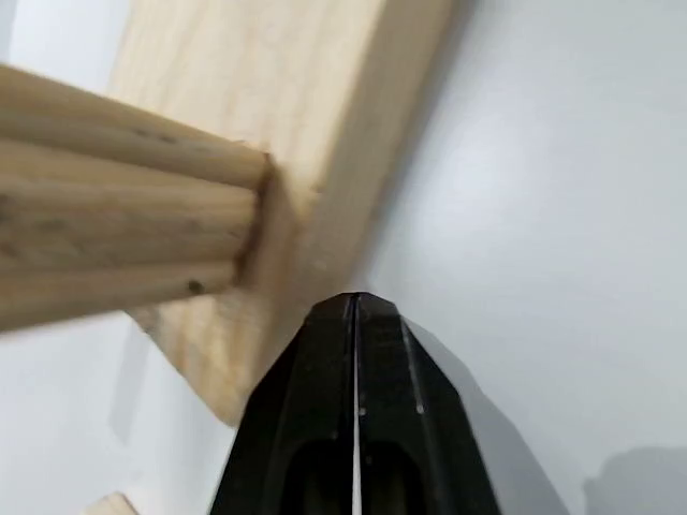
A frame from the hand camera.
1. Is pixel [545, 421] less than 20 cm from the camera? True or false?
true
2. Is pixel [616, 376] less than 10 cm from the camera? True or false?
true
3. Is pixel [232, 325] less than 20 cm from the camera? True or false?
true
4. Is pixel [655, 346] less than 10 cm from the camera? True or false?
true
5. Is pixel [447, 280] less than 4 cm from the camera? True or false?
false
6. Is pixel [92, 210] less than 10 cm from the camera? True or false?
true
